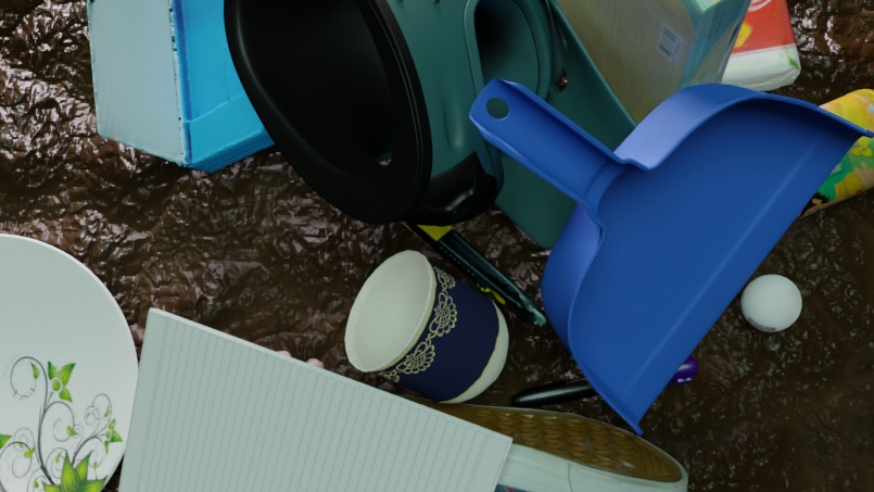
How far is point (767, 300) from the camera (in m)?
0.674
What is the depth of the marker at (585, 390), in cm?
70.5
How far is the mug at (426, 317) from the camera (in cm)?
68.6
